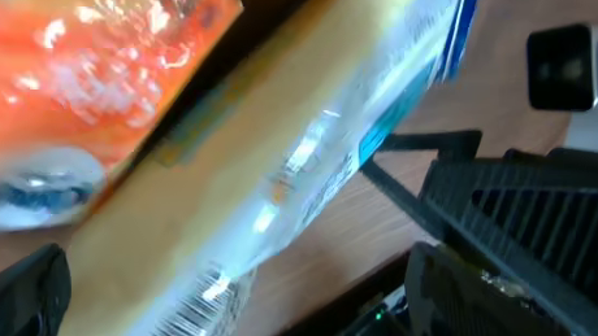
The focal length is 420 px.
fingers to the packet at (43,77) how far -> I'd put it at 5.7 cm.
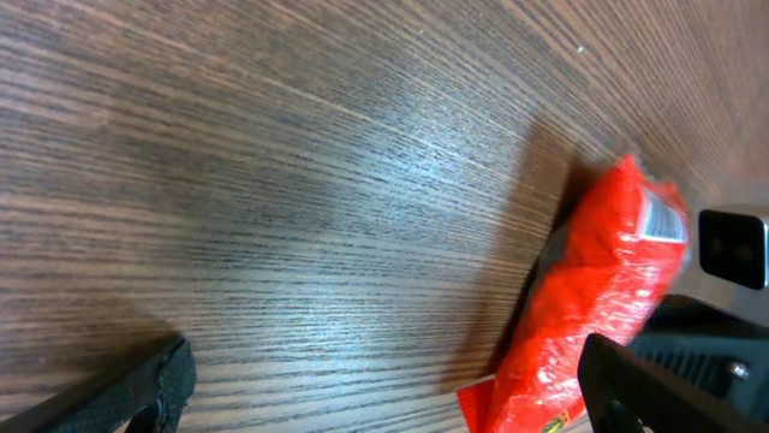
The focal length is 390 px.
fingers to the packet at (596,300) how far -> I'd put it at 11.2 cm.
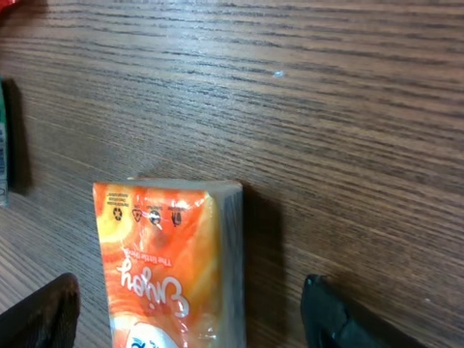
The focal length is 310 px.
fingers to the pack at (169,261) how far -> I'd put it at 1.0 cm.
